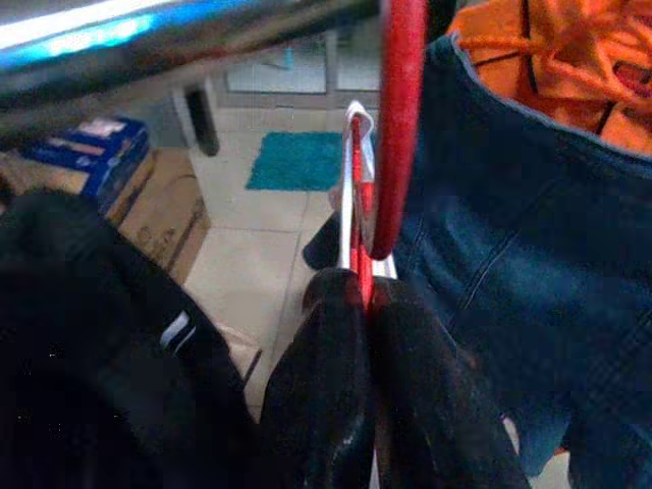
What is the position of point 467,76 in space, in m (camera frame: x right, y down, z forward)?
(0.098, -0.120, 0.291)

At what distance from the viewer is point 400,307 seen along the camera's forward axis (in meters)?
0.074

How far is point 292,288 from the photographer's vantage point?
1.128 meters

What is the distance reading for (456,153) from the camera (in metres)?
0.341

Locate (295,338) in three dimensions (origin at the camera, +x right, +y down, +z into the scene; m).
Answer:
(-0.006, 0.016, 0.073)

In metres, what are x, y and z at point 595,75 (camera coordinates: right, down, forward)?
(0.219, -0.140, 0.336)

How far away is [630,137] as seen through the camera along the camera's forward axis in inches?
13.60

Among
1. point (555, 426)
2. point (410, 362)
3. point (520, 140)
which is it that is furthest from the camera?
point (555, 426)

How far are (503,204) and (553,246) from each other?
1.87 inches

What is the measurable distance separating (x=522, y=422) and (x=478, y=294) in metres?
0.150

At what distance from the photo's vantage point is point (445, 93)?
32.6 cm

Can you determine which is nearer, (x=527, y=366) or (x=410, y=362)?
(x=410, y=362)

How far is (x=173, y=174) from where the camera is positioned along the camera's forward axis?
1.057 meters

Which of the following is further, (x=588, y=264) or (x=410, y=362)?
(x=588, y=264)

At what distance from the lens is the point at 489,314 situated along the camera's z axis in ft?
1.233

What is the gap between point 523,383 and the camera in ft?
1.254

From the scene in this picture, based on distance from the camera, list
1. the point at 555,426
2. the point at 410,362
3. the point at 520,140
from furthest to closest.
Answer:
the point at 555,426
the point at 520,140
the point at 410,362

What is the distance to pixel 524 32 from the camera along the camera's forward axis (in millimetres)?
354

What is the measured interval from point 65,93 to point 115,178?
881 mm

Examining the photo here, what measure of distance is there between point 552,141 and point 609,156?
1.30 inches

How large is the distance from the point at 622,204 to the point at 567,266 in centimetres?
6.7

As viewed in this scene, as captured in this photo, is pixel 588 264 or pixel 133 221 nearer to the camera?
pixel 588 264

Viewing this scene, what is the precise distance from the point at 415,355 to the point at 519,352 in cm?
34.9
